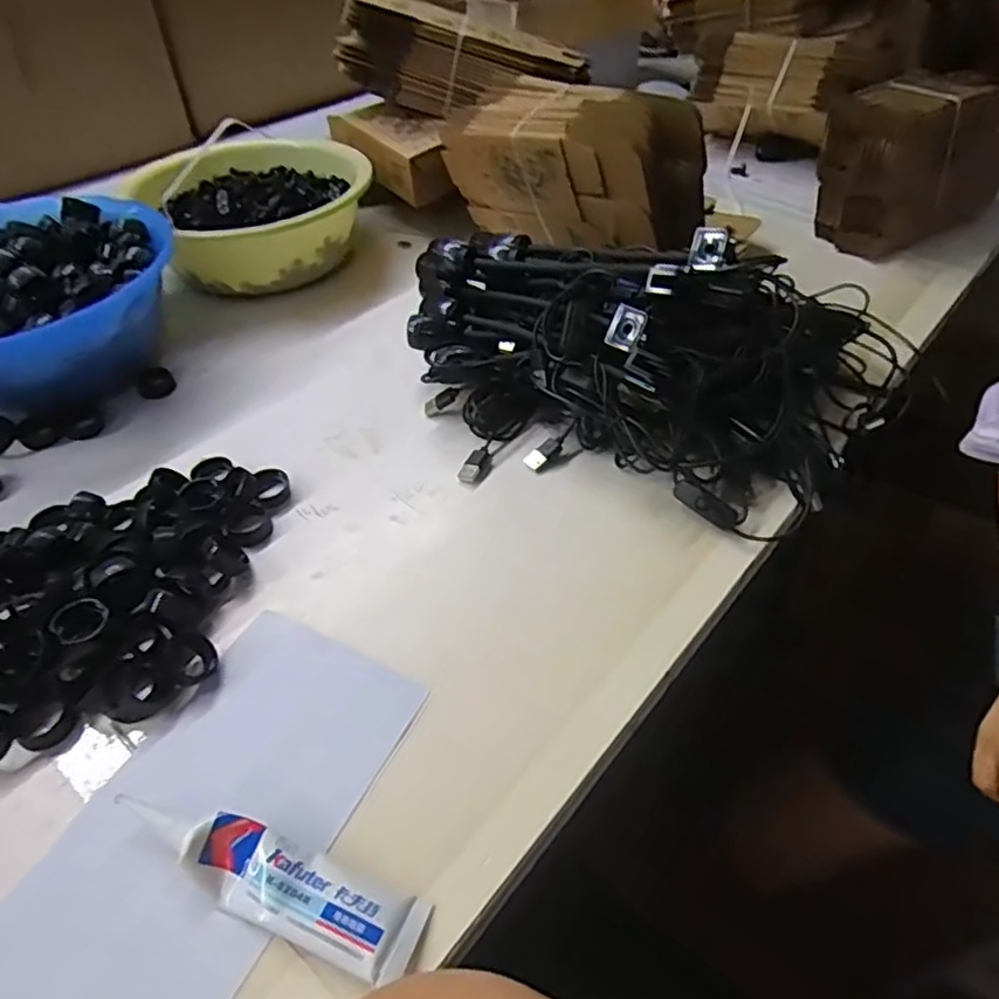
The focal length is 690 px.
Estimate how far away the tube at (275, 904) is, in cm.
30.3
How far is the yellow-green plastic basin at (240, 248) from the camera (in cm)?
70.8
